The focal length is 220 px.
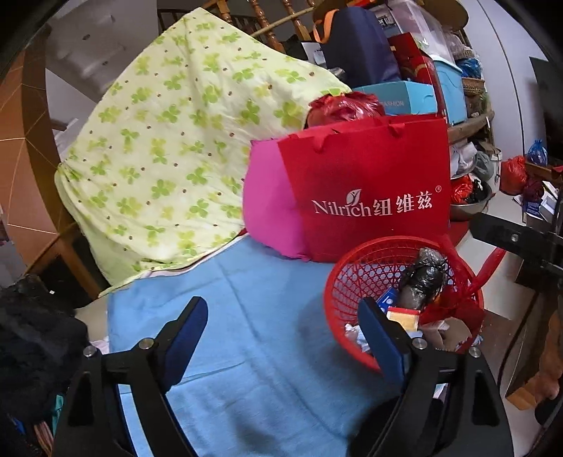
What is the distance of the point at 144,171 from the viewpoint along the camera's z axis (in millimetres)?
878

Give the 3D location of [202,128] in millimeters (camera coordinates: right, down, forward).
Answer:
(-393, -564, 918)

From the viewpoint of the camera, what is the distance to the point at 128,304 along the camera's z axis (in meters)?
0.619

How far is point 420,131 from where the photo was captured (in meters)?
0.268

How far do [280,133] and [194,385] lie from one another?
797 mm

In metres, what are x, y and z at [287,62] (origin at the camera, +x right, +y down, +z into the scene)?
(0.023, -0.698, 0.626)

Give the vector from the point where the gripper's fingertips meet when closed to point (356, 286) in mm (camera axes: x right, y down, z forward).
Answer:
(133, 45, 227)

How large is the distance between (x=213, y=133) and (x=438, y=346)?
1.017 m

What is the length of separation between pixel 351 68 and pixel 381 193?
22.43 inches

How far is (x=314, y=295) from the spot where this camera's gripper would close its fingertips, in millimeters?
363

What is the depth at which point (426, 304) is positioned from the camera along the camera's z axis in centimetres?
27.2

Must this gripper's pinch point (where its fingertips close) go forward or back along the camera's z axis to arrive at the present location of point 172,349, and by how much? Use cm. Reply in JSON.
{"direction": "back", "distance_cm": 6.0}

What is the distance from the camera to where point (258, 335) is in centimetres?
42.5

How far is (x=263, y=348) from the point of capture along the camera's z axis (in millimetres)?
394

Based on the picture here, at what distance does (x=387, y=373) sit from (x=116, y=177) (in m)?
1.212

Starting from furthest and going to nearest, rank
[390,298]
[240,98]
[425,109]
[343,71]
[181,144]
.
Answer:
[181,144] > [240,98] > [343,71] > [425,109] > [390,298]

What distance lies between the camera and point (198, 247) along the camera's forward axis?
3.000 ft

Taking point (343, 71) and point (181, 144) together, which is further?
point (181, 144)

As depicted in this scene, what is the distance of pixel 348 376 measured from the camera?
0.289 meters

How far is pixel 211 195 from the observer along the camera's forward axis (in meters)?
1.007

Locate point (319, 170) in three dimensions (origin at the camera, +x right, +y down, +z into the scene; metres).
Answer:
(0.072, -0.134, 0.388)

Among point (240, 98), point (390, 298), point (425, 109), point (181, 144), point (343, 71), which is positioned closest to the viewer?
point (390, 298)

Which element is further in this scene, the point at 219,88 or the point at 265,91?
the point at 219,88

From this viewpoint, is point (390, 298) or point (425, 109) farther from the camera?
point (425, 109)

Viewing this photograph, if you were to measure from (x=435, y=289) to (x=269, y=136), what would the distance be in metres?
0.719

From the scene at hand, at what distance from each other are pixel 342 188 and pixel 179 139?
2.996ft

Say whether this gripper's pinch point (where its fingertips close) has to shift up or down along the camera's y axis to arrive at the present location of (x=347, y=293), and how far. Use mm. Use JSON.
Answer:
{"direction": "down", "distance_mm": 53}
